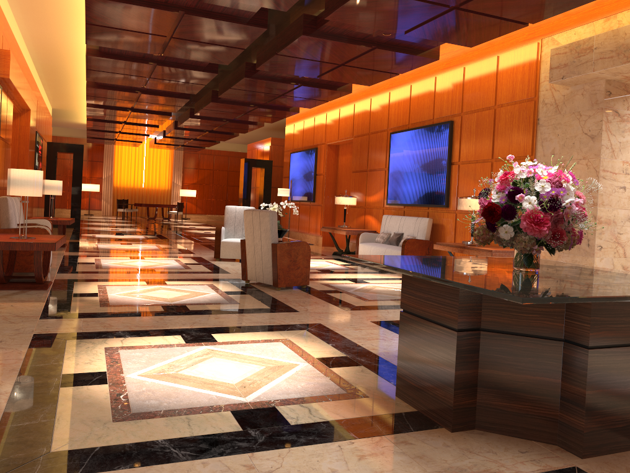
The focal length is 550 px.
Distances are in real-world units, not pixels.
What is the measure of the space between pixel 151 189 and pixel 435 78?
21.3 meters

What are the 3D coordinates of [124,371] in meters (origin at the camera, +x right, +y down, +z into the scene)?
(-1.14, 0.81, 3.33)

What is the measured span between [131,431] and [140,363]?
1.05 meters

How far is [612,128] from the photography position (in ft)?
21.6

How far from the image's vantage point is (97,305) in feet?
17.1

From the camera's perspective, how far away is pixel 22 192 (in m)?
5.71

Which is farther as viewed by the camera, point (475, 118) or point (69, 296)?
point (475, 118)

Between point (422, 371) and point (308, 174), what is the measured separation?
12.3m

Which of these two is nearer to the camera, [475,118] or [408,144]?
[475,118]

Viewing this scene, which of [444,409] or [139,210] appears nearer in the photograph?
[444,409]

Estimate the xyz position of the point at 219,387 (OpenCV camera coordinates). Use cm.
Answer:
(-54, 85, 313)

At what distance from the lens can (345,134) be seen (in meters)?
13.0

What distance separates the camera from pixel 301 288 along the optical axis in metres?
6.91

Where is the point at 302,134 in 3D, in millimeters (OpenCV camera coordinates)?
(-345, -2909, 15555)

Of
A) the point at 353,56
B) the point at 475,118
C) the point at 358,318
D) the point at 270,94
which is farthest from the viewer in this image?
the point at 270,94

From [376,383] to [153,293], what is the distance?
346 cm

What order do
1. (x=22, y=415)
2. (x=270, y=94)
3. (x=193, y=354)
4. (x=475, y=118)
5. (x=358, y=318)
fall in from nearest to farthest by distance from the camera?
(x=22, y=415) < (x=193, y=354) < (x=358, y=318) < (x=475, y=118) < (x=270, y=94)

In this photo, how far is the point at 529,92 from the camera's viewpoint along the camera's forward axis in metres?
7.54

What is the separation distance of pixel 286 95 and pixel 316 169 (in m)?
3.49

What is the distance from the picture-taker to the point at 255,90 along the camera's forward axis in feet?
35.6

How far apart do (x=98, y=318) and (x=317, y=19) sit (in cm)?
473

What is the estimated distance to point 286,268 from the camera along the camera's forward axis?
6.68 m

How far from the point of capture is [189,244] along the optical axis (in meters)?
12.6
